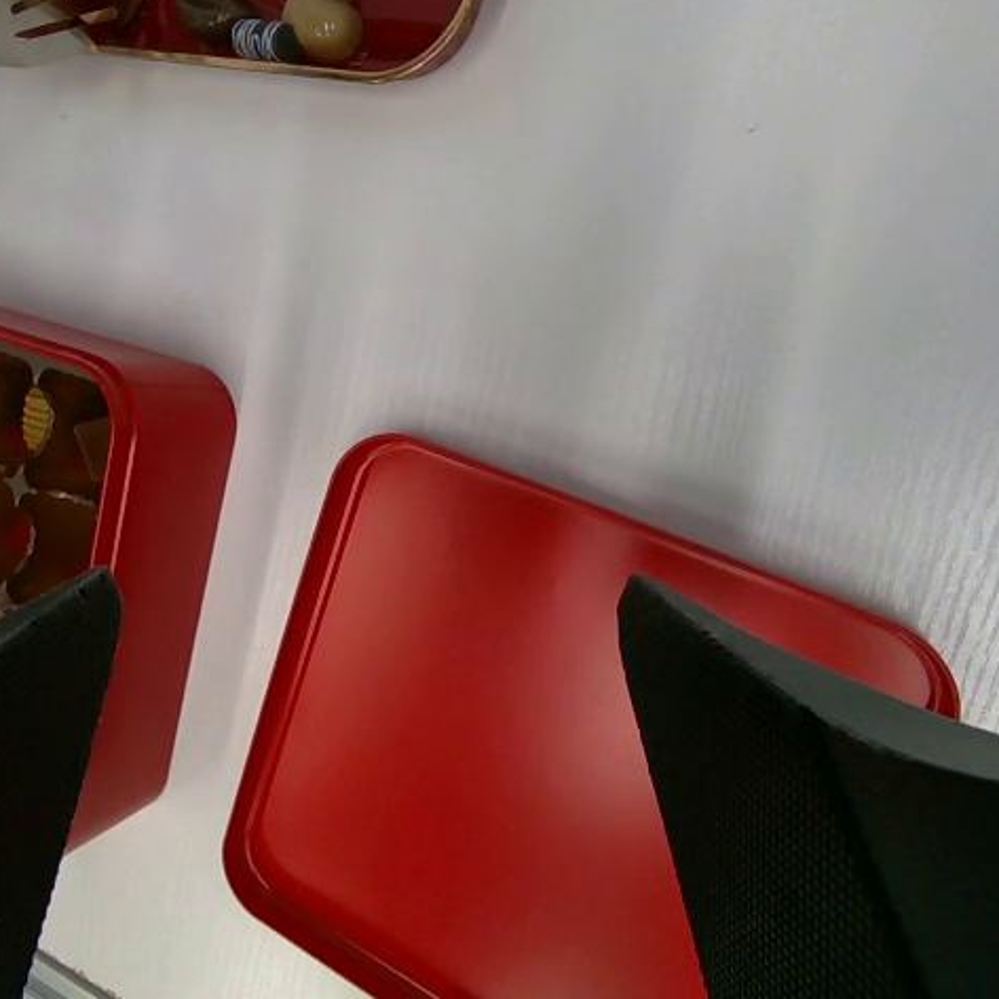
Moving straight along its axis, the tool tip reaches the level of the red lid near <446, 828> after 0.008 m.
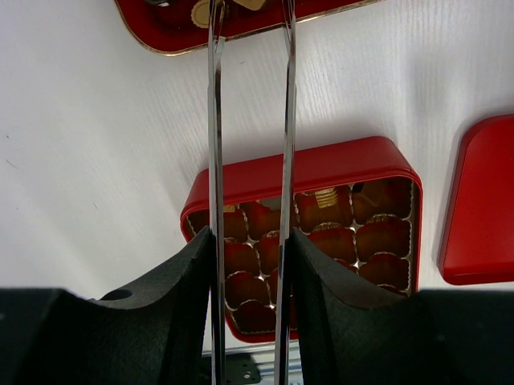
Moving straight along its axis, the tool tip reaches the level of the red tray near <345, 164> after 0.082 m.
